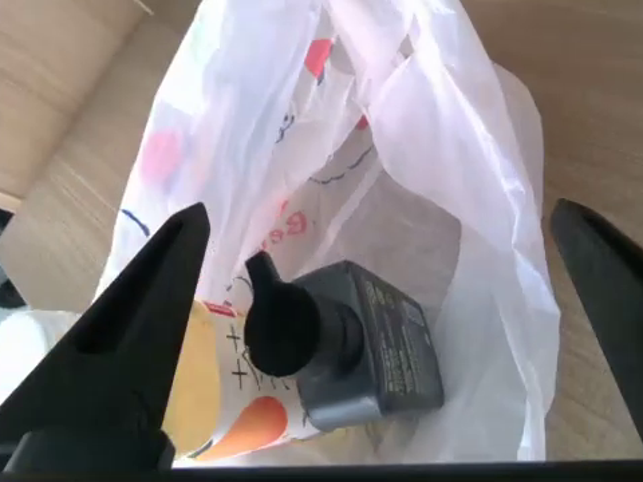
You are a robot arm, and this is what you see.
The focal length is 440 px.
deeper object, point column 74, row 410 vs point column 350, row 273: point column 350, row 273
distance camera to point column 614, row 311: 8.8 centimetres
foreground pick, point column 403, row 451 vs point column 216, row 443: point column 216, row 443
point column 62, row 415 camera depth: 6.9 centimetres
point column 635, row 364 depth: 8.2 centimetres
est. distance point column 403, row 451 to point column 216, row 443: 9.6 centimetres
